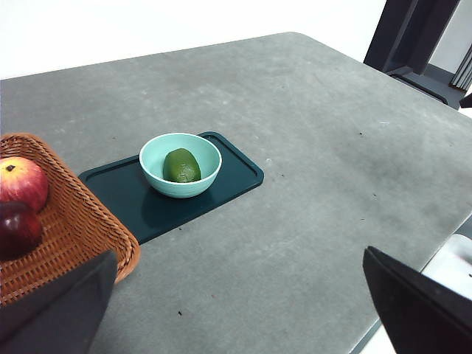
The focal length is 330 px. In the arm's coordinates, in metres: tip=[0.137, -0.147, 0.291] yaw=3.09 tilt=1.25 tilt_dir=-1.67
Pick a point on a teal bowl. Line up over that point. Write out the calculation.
Teal bowl: pixel (153, 154)
Going straight down, the gripper lands: below the image
Offset right in the image ≈ -0.112 m
Offset up in the image ≈ 0.354 m
Image right, in the arm's axes = (cos(yaw), sin(yaw)) = (cos(3.09), sin(3.09)) = (-0.999, 0.052)
Image up, in the arm's axes = (-sin(yaw), cos(yaw)) = (-0.052, -0.999)
Move = offset right × image right + offset up × image up = -0.112 × (-0.999, 0.052) + 0.354 × (-0.052, -0.999) = (0.093, -0.359) m
Goal = tip + move = (0.137, -0.147) + (0.093, -0.359) = (0.230, -0.506) m
Length of the move = √(0.093² + (-0.359)²) = 0.371 m
Already lined up (within 0.02 m)? 0.371 ≥ 0.02, so no
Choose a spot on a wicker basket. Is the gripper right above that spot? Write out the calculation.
Wicker basket: pixel (81, 228)
Going straight down, the gripper lands: below the image
Offset right in the image ≈ -0.172 m
Offset up in the image ≈ 0.209 m
Image right, in the arm's axes = (cos(yaw), sin(yaw)) = (cos(3.09), sin(3.09)) = (-0.999, 0.052)
Image up, in the arm's axes = (-sin(yaw), cos(yaw)) = (-0.052, -0.999)
Move = offset right × image right + offset up × image up = -0.172 × (-0.999, 0.052) + 0.209 × (-0.052, -0.999) = (0.161, -0.218) m
Goal = tip + move = (0.137, -0.147) + (0.161, -0.218) = (0.298, -0.365) m
Length of the move = √(0.161² + (-0.218)²) = 0.271 m
Lined up (within 0.02 m)? 0.271 ≥ 0.02, so no
